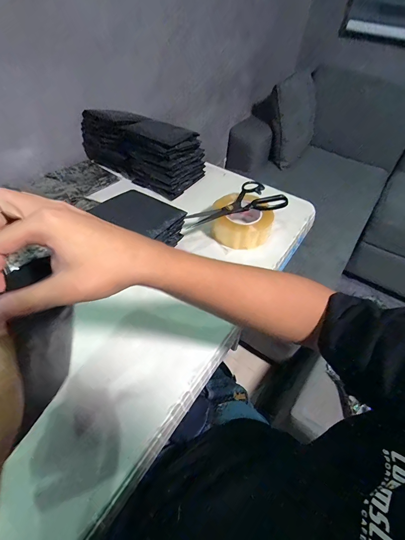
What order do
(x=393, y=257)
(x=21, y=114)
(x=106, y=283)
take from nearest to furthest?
(x=106, y=283), (x=21, y=114), (x=393, y=257)

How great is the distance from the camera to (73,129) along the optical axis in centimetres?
77.3

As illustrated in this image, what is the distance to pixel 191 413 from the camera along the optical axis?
0.489 meters

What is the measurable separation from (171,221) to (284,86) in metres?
1.112

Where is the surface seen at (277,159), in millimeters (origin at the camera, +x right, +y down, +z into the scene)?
(393, -580, 1535)

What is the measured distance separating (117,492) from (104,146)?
0.728 m

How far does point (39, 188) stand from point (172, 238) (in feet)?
1.072

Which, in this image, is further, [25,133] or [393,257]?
[393,257]

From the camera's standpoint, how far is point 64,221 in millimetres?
237

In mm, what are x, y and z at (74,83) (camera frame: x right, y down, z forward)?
(-318, -463, 729)

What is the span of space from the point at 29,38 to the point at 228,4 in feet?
2.828

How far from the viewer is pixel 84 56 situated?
2.336 ft

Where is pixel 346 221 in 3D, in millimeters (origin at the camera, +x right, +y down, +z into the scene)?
(649, -216, 1318)

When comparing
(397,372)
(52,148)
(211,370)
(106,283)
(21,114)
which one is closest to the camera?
(106,283)

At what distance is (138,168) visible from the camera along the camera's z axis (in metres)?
0.730

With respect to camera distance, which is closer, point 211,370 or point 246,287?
point 246,287

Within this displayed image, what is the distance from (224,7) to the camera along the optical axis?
1.146m

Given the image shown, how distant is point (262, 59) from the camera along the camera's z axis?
1272 millimetres

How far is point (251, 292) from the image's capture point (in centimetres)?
33.2

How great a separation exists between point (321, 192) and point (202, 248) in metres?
1.228

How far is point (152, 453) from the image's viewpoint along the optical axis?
15.06 inches

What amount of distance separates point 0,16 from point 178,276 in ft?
2.234
